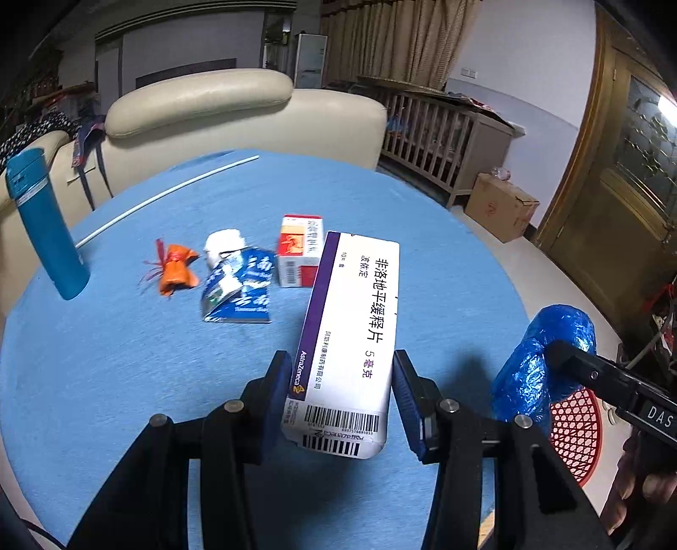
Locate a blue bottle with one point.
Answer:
(45,224)

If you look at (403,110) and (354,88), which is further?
(354,88)

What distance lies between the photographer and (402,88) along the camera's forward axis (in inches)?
63.33

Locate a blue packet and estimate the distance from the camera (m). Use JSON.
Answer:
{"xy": [243, 292], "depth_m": 0.268}

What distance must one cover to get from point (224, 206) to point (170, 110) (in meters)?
0.349

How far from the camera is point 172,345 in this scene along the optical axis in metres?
0.214

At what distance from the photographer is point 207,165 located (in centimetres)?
52.6

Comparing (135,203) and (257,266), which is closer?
(257,266)

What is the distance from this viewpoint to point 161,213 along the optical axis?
1.234ft

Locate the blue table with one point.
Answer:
[106, 360]

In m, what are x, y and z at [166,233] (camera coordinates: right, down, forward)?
(-0.268, -0.088, 0.335)

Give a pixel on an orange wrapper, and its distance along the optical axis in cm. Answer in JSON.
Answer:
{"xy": [176, 270], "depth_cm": 25.0}

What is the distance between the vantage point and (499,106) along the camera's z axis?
5.016 feet

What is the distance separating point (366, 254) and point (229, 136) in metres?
0.649

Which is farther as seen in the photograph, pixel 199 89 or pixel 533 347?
pixel 199 89

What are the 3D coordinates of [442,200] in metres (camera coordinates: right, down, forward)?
(0.867, -0.742, 1.940)

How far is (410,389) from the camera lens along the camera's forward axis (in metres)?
0.088

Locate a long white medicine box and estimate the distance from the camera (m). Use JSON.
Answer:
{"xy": [353, 334], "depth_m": 0.120}

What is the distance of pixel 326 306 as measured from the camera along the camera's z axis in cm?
12.8

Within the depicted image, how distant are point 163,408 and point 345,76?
4334mm

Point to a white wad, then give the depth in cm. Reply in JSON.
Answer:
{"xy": [224, 245], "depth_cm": 25.9}

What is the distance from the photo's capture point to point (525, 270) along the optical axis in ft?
4.873

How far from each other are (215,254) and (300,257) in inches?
3.73
